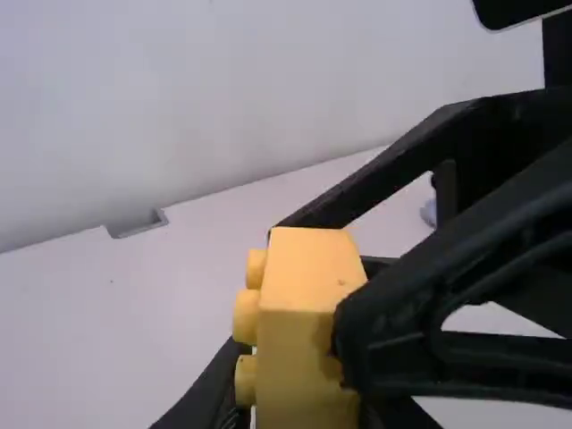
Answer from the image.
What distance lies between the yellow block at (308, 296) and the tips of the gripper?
Distance is 4.3 cm.
